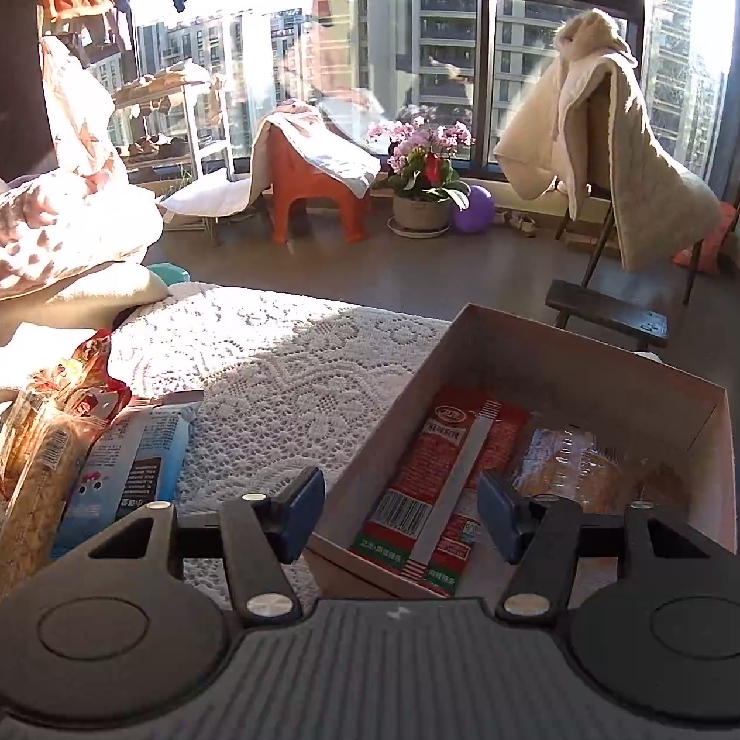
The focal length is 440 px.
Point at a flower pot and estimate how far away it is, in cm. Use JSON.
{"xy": [417, 215], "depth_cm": 169.5}
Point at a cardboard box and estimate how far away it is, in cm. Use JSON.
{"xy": [648, 408], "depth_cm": 25.8}
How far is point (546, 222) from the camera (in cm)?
180.2
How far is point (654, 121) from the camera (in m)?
1.552
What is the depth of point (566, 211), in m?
1.720
